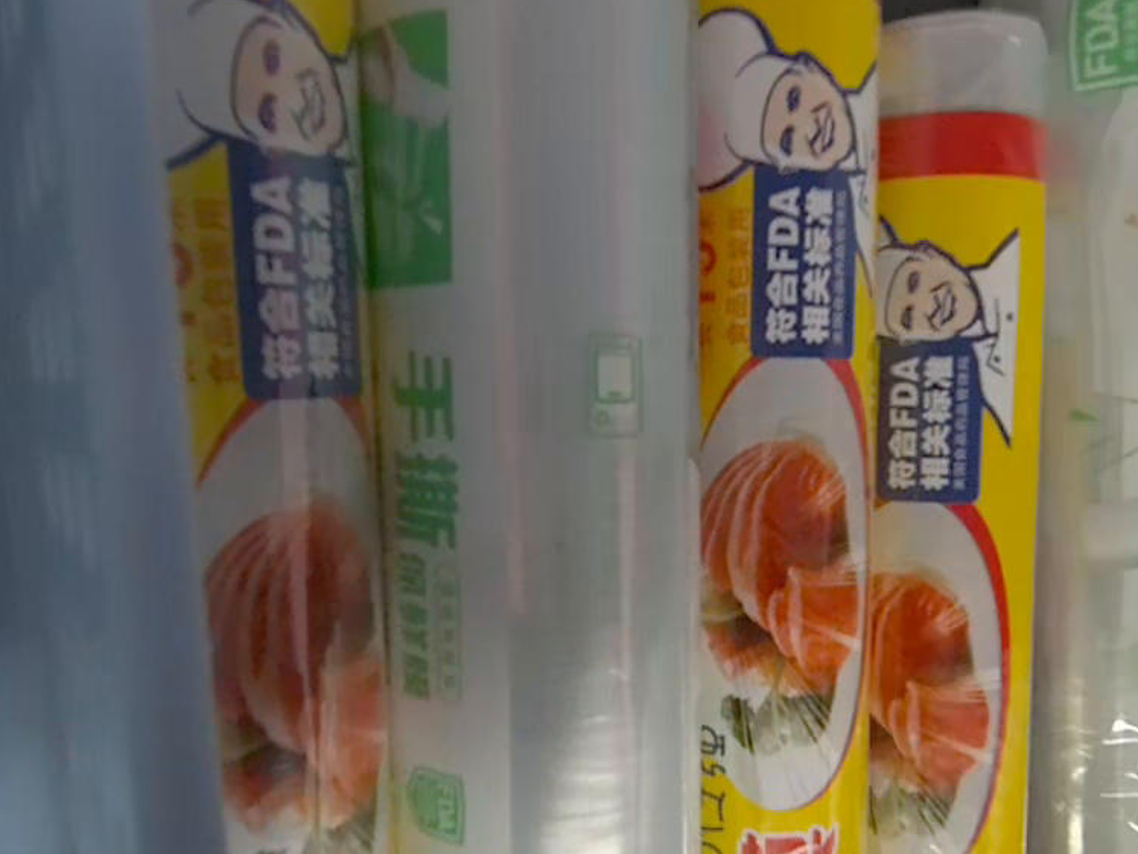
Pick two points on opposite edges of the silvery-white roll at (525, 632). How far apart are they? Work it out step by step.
Physical span ~ 4.0 cm
Endpoints: (393, 635), (693, 630)
Span in pixels = sqrt((693 - 393)**2 + (635 - 630)**2) = 300 px
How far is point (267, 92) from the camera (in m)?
0.11
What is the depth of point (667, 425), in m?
0.13
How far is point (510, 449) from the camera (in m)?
0.13
